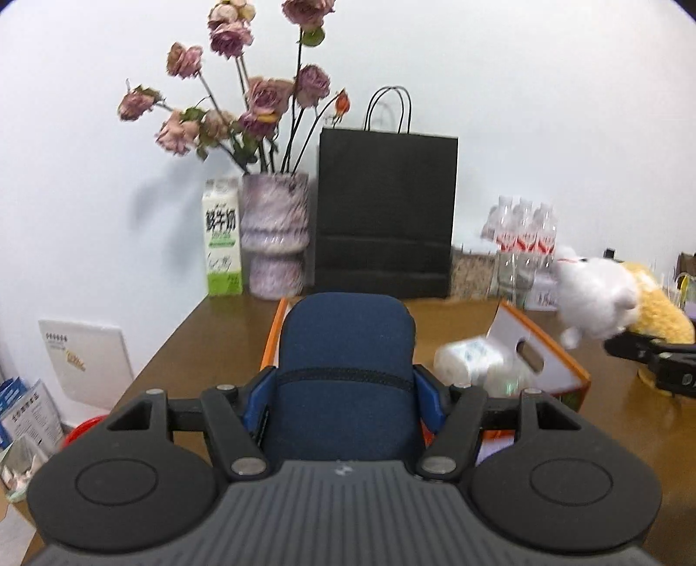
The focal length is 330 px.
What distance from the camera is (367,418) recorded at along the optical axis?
0.115 m

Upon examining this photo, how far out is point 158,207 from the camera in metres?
0.670

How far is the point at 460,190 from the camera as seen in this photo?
674 mm

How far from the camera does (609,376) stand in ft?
1.228

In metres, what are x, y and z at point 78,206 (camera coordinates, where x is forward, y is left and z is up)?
(0.651, 0.740, 0.234)

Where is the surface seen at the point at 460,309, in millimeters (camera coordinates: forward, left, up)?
(468, -174, -28)

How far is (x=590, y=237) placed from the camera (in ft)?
2.325

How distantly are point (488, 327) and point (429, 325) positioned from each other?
0.342ft

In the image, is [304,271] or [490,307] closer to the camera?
[490,307]

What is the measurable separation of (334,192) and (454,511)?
566 mm

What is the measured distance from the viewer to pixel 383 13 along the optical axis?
1.724 ft

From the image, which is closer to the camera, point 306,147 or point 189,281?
point 306,147

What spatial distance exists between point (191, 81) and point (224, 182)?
287 mm

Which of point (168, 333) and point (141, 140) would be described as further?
point (168, 333)

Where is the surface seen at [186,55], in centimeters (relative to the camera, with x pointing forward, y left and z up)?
(37.9, 26.0, 38.6)

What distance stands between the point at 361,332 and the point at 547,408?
8.6cm

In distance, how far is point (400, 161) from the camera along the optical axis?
0.550m

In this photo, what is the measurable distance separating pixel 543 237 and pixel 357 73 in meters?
0.566

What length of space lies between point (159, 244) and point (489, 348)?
0.739 m

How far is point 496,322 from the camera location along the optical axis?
0.469 meters

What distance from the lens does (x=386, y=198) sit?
1.878ft
